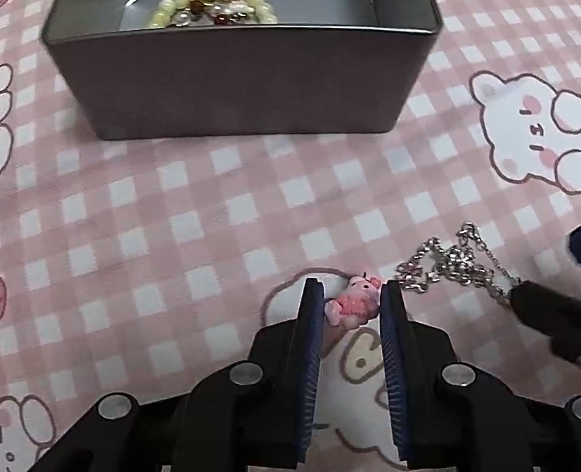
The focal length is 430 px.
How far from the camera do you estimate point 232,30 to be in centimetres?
12.3

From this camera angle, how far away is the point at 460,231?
17.6 centimetres

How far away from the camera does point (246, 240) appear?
0.173 meters

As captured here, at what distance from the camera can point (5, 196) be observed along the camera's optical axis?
0.172 m

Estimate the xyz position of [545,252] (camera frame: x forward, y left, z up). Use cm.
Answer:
(17.6, -11.9, -1.1)

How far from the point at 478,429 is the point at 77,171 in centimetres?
18.3

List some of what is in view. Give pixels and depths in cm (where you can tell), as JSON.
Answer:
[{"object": "pink charm", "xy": [353, 301]}, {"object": "pale bead bracelet", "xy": [210, 4]}, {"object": "silver chain", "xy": [454, 264]}, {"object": "round table", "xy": [140, 224], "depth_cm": 17.3}]

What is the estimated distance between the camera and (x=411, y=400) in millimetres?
77

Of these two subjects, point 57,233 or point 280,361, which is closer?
point 280,361

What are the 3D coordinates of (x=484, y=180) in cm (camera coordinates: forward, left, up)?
(18.5, -9.0, 2.5)

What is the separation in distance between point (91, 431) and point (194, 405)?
21 mm

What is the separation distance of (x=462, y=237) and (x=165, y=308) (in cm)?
12.8

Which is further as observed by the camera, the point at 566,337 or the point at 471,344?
the point at 471,344

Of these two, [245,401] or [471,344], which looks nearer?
[245,401]

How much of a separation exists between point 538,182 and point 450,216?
0.055m

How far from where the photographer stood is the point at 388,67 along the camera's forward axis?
0.472ft

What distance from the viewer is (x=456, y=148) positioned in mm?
189

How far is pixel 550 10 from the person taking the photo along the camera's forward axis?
0.225m
